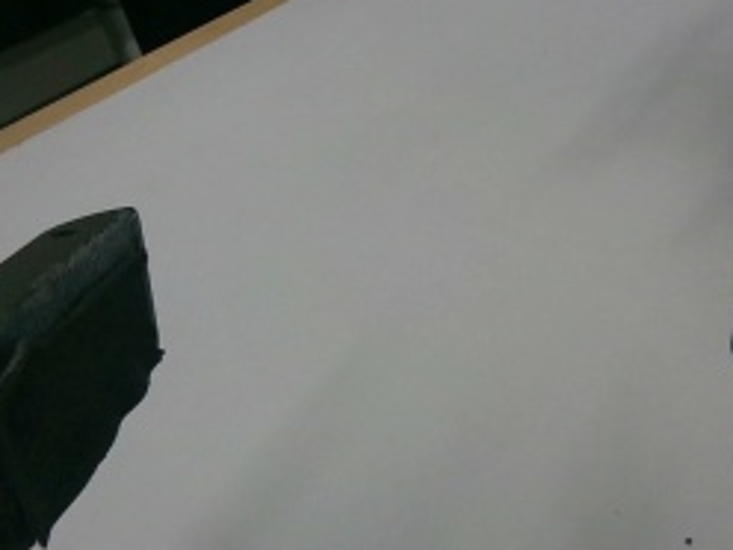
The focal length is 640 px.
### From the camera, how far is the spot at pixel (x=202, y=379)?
Around 22.8 cm.

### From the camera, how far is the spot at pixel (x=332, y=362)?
Around 22.2 cm.

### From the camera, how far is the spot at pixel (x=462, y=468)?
Around 18.2 cm.

